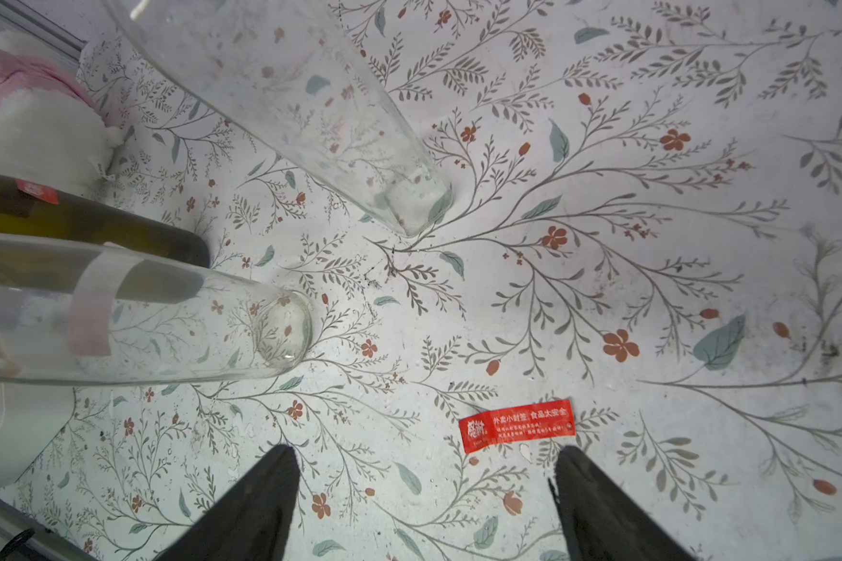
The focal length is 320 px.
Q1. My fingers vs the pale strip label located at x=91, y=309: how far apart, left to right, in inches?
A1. left: 6.8in

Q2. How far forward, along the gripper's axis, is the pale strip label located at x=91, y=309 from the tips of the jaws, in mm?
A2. 78mm

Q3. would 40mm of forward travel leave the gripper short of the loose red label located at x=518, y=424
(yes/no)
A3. yes

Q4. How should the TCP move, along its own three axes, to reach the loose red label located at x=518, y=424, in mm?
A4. right: 62mm, down: 90mm and forward: 94mm

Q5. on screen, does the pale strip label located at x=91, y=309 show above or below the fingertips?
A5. above

